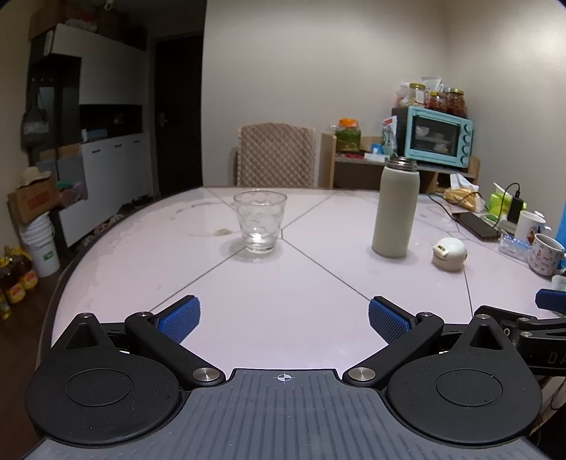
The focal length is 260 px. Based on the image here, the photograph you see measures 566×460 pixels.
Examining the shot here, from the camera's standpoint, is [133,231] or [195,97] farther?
[195,97]

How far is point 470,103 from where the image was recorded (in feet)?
3.686

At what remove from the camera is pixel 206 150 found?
152.5 cm

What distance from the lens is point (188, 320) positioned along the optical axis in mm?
118

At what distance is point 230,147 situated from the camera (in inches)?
59.61

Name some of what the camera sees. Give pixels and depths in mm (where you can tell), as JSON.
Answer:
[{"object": "clear glass", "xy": [260, 220]}, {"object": "cream bottle", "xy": [395, 209], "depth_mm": 392}, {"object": "oven", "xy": [438, 142], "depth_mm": 1224}, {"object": "chair", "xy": [276, 159], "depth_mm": 1391}]

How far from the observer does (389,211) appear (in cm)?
39.9

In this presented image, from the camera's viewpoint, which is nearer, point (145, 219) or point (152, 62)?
point (145, 219)

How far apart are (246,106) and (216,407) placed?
158.6 centimetres

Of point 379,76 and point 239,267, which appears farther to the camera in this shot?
point 379,76

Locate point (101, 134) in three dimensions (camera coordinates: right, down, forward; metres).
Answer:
(-1.826, -0.969, 2.092)

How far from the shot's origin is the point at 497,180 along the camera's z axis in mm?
1004

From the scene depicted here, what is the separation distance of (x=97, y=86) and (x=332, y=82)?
205.0 centimetres

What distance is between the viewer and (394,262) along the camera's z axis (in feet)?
1.336

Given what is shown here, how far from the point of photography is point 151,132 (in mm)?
2780

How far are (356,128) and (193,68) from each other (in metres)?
2.234

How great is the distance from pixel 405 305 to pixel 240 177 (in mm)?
1228

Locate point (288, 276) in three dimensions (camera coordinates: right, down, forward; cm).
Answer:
(0.9, 6.4, 37.0)
